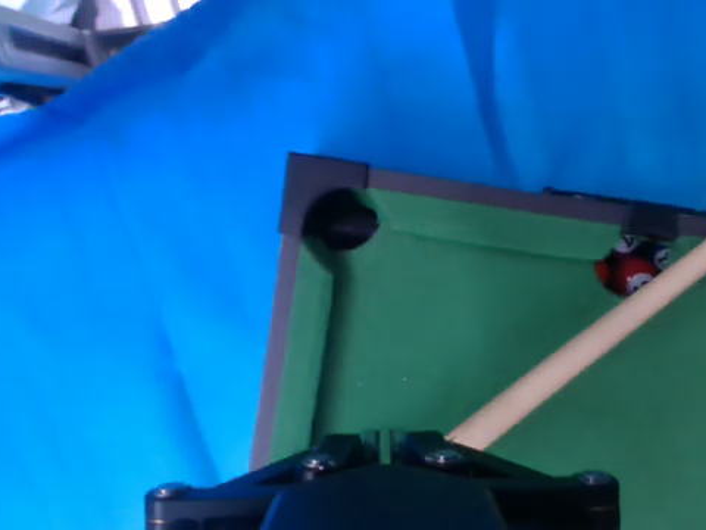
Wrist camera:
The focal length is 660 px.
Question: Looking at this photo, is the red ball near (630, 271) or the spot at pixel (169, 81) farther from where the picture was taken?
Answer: The spot at pixel (169, 81) is deeper.

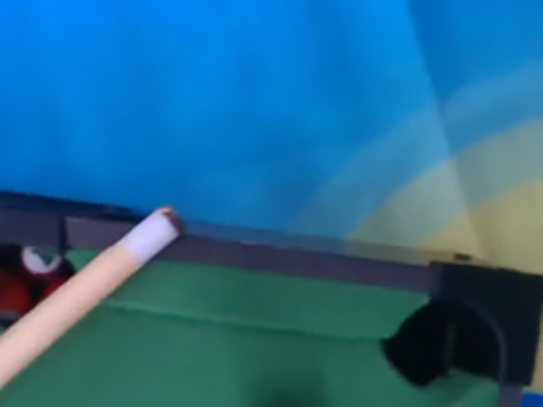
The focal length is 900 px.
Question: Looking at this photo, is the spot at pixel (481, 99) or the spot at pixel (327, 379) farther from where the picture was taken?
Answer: The spot at pixel (481, 99) is deeper.

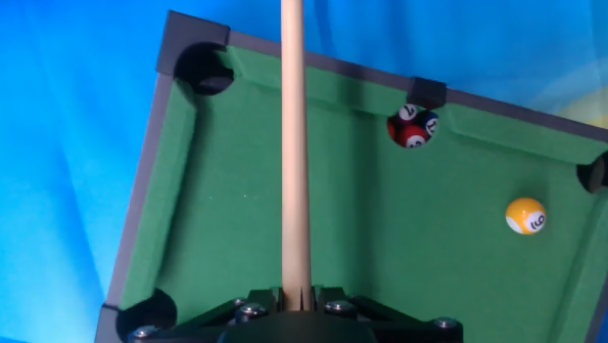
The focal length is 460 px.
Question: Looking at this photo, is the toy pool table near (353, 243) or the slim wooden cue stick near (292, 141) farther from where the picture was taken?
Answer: The toy pool table is deeper.

